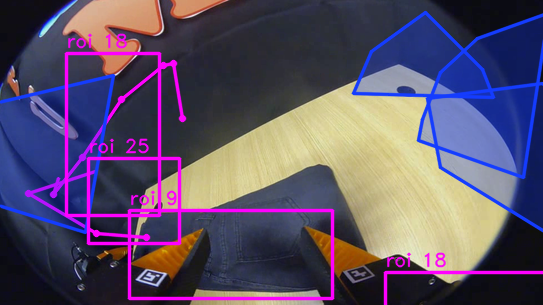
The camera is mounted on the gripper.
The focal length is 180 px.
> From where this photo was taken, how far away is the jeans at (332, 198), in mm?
around 235 millimeters
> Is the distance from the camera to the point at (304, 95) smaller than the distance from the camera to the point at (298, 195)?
no
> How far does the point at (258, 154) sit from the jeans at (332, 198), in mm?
around 227 millimeters
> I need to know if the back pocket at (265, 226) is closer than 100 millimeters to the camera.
no
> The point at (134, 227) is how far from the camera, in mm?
around 549 millimeters
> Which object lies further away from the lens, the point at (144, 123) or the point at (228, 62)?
the point at (144, 123)
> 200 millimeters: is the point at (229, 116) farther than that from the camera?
yes
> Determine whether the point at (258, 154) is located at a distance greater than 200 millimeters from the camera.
yes
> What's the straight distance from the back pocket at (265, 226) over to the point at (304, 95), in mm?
around 359 millimeters
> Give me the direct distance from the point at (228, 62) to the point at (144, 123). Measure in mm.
around 262 millimeters
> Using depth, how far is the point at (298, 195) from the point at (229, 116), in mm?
around 283 millimeters
